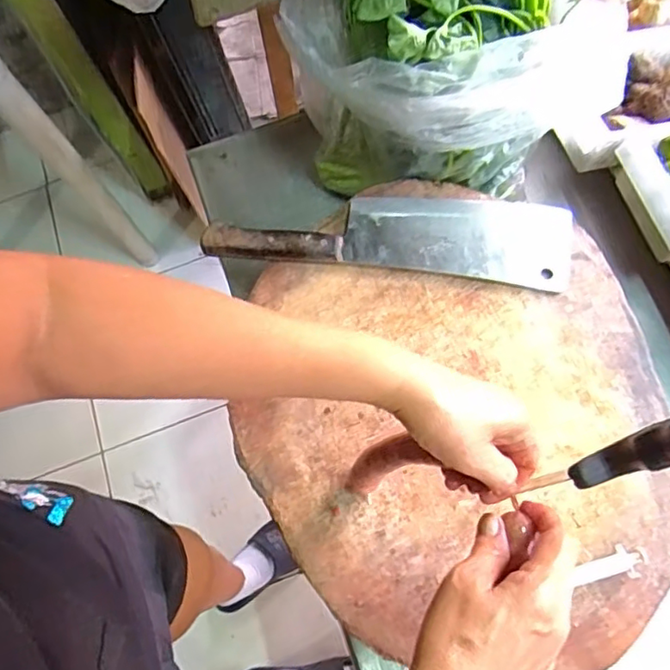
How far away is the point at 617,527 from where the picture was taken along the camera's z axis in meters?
0.50

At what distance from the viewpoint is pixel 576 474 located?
1.077 ft

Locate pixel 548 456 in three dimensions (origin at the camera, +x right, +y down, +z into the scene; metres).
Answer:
(0.188, 0.108, 0.520)

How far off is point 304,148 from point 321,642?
2.935 ft

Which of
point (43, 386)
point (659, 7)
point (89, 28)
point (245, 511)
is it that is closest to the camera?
point (43, 386)

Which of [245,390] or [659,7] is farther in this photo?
[659,7]

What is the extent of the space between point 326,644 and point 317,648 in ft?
0.06

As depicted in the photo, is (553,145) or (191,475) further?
(191,475)

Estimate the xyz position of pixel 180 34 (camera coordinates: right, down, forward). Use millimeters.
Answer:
(-301, -585, 1149)

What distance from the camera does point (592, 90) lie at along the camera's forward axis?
21.42 inches

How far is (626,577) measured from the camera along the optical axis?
0.48m

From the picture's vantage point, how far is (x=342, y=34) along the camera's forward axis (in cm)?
64.1

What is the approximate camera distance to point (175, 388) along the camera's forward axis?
0.35 meters

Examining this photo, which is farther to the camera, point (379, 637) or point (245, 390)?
point (379, 637)

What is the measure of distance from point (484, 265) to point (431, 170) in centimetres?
11.7

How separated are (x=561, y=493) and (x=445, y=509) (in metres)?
0.10

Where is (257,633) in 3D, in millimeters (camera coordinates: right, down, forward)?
(-151, 584, 1154)

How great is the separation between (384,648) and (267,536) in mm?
727

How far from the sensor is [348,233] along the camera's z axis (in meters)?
0.60

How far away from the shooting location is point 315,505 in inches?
20.49

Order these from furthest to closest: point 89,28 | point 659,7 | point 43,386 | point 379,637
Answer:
point 89,28
point 659,7
point 379,637
point 43,386

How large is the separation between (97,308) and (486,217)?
41.1 centimetres

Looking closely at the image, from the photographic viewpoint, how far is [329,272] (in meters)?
0.59
